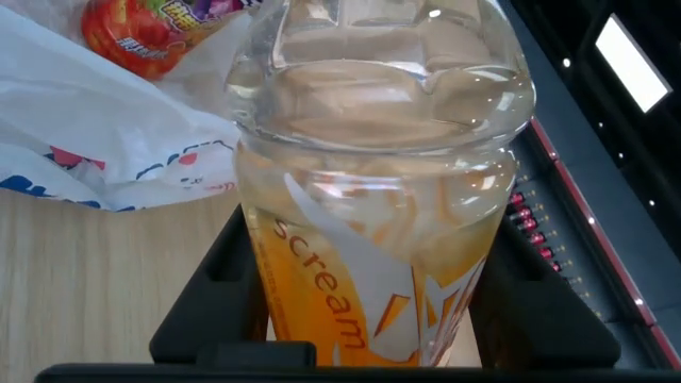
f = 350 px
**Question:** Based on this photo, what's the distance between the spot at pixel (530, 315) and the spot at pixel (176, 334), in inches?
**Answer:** About 2.7 in apart.

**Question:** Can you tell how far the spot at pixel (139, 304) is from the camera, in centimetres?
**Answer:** It's about 18.6 cm away.

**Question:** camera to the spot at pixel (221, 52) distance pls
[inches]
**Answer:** Estimated at 11.9 in.

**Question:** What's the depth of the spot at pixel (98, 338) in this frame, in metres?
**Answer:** 0.161 m from the camera.

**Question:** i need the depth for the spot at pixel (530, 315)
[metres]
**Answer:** Looks like 0.068 m.

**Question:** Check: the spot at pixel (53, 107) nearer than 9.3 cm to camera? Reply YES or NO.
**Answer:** NO

